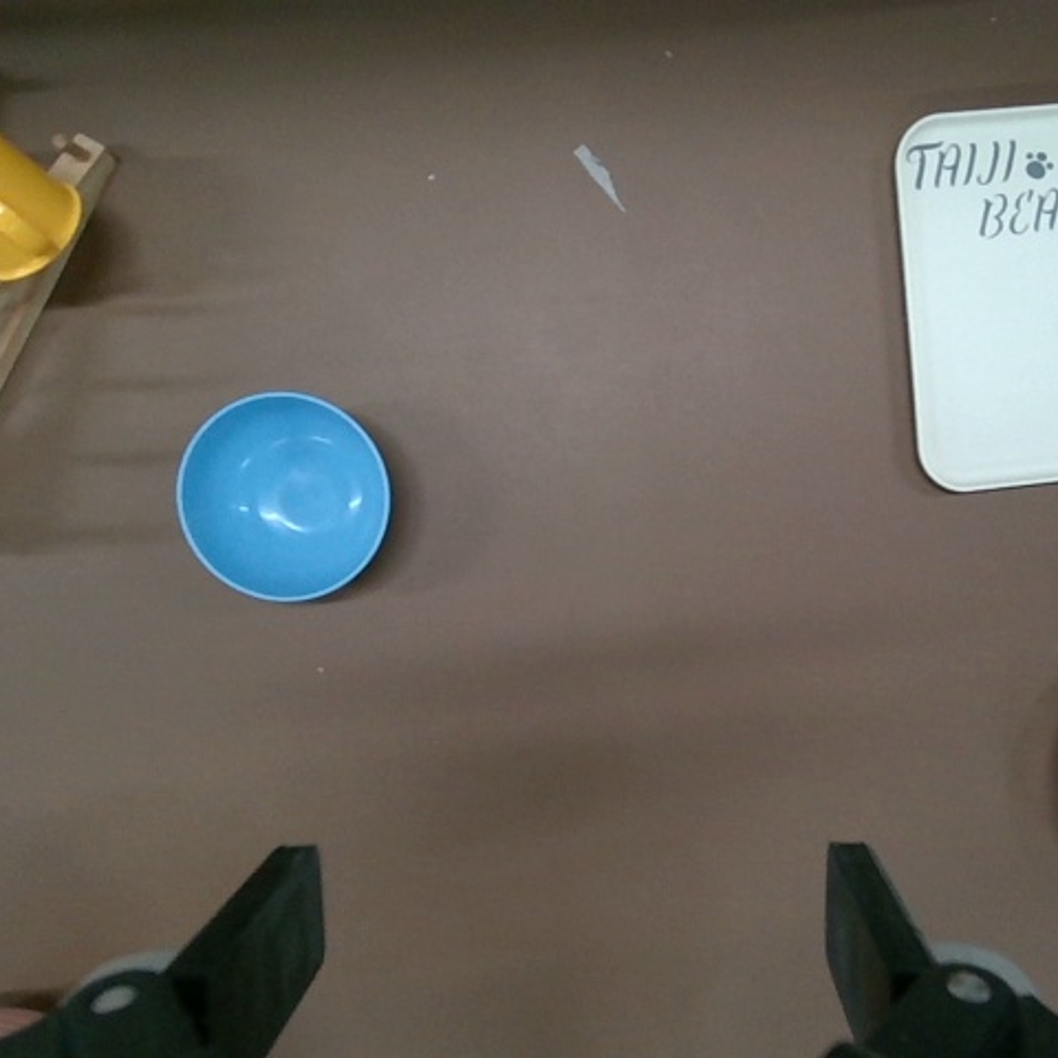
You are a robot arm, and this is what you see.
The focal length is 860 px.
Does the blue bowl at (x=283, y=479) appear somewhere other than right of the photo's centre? yes
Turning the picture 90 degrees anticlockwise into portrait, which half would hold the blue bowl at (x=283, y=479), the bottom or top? bottom
